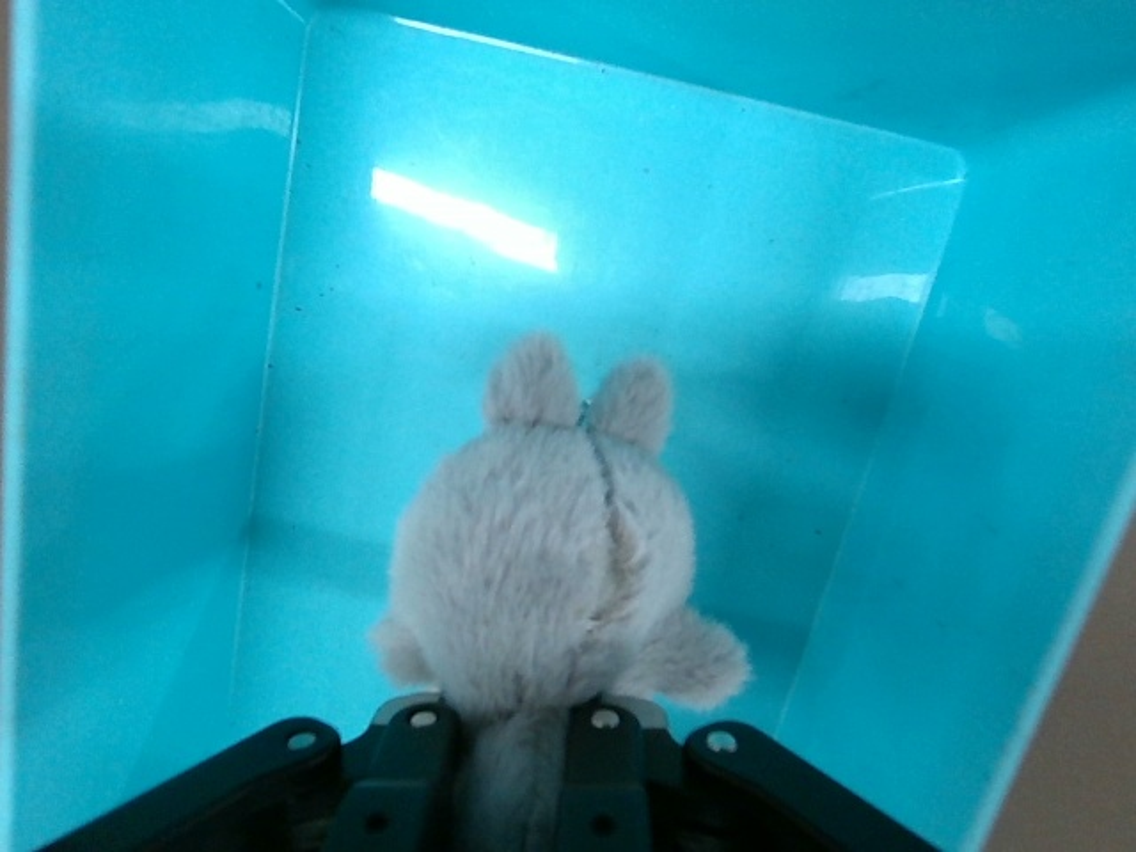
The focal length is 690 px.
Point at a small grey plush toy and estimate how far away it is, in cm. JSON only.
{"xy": [542, 568], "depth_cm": 12.6}
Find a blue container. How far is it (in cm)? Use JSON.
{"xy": [290, 217], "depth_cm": 23.2}
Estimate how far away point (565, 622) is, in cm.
12.4
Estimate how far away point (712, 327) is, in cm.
23.7
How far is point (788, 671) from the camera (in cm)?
26.8
